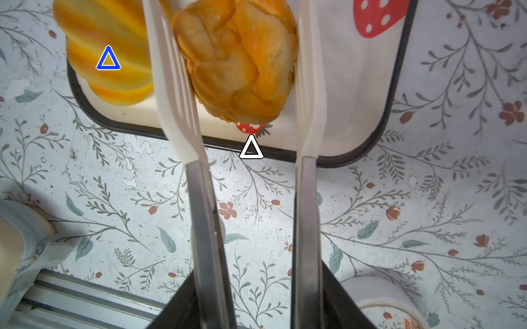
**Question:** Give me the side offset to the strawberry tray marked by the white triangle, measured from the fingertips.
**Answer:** Left: 0.3 inches.

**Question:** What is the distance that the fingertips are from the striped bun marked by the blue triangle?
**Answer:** 6.1 inches.

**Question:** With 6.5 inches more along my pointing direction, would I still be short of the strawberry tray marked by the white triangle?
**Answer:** No.

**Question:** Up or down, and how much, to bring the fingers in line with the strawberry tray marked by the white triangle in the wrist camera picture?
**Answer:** Up: 1.1 inches.

